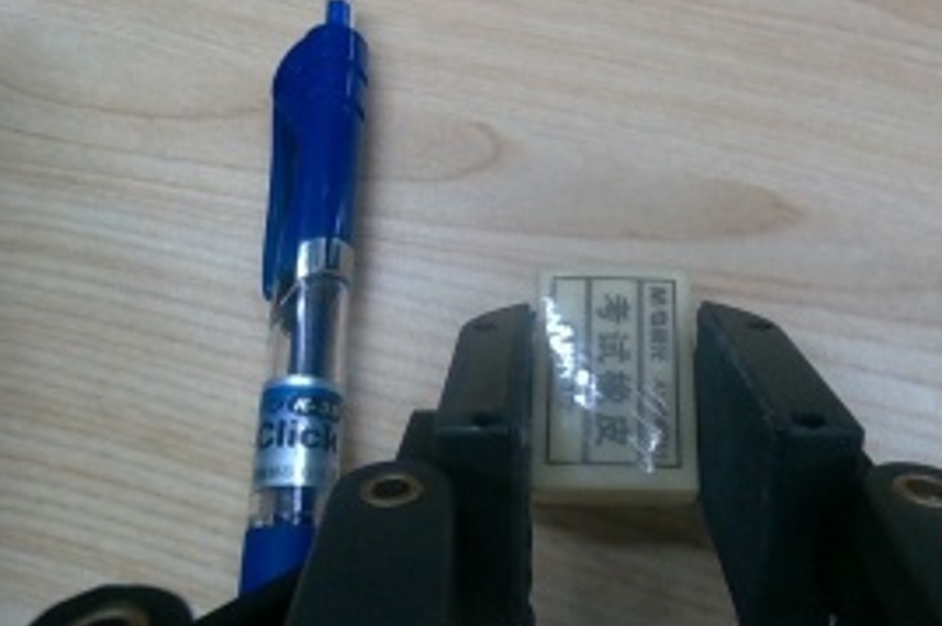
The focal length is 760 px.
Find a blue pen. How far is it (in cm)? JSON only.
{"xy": [320, 75], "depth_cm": 12.8}
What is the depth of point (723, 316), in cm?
9.1
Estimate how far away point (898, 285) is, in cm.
12.1
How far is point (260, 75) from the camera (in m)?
0.14
